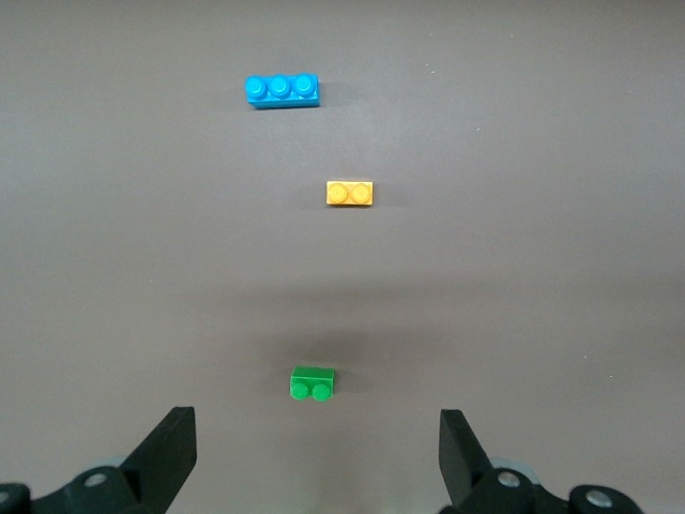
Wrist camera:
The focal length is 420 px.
**Question:** Would the robot find the green brick at (313, 381) narrow enough for its fingers, which open to 21 mm? (yes/no)
**Answer:** no

**Question:** If you start at the green brick at (313, 381) and move toward the block at (350, 193) in the picture, do you go down or up?
**Answer:** up

